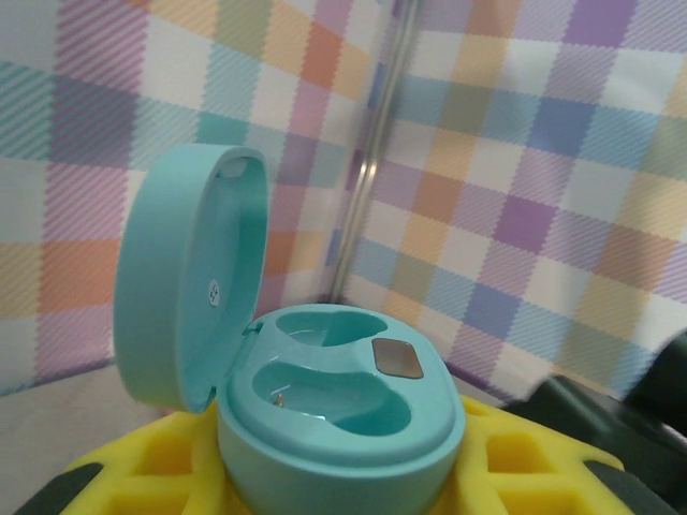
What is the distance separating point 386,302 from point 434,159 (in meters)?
0.320

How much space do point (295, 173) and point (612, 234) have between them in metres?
0.547

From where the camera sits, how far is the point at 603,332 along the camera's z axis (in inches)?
27.87

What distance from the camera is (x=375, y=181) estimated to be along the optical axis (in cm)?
92.3

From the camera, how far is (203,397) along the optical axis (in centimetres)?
6.7

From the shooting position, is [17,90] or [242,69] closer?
[17,90]

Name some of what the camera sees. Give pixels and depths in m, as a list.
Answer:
- teal charging case (344, 403): 0.071 m

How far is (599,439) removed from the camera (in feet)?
0.491

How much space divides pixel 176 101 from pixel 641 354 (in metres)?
0.798

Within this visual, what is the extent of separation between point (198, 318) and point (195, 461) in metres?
0.024

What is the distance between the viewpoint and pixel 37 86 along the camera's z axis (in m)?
0.405

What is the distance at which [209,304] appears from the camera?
0.083 meters

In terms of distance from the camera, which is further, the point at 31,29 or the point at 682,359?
the point at 31,29

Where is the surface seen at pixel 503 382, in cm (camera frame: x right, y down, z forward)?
(32.0, 23.7, 80.5)

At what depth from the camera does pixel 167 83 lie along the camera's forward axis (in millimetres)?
509

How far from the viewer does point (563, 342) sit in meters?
0.744

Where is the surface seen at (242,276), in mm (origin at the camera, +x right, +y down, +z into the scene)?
(-22, 4, 96)
